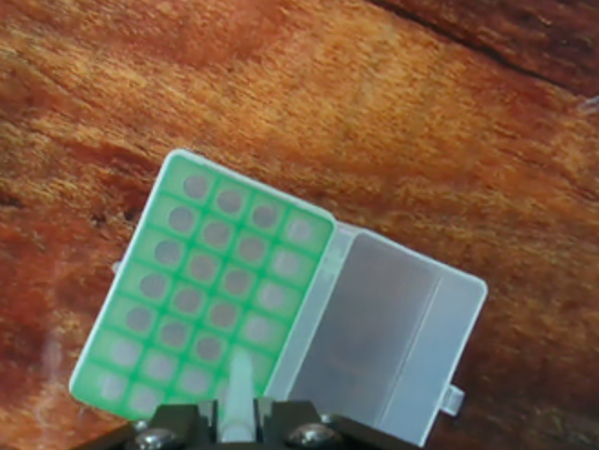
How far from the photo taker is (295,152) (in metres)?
0.515

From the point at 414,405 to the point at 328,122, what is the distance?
0.178 meters

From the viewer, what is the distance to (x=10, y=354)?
1.639 ft

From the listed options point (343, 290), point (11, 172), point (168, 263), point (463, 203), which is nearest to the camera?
point (168, 263)

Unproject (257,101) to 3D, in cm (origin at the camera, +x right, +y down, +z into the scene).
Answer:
(-2.6, -7.7, 51.0)

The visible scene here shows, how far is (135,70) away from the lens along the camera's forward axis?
49.9 cm

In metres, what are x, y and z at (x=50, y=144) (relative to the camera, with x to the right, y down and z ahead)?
(-0.153, -0.049, 0.495)

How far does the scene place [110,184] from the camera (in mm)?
501

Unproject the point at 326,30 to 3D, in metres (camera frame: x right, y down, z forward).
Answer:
(0.017, -0.122, 0.513)

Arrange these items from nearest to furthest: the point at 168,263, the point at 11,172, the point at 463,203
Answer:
the point at 168,263 → the point at 11,172 → the point at 463,203

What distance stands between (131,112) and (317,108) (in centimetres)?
11.6

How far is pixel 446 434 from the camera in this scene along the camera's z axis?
0.538m

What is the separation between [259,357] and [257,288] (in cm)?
3.2

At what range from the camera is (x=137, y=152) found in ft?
1.647

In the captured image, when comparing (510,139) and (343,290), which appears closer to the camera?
(343,290)

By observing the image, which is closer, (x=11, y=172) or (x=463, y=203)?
(x=11, y=172)

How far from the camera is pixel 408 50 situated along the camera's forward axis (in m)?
0.520

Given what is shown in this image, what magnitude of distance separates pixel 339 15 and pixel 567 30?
5.78 inches

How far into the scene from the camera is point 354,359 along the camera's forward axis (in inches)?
18.58

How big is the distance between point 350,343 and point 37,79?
0.246m

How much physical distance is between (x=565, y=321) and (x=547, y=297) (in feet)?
0.064

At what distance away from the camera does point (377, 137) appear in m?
0.521

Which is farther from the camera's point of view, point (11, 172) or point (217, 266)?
point (11, 172)
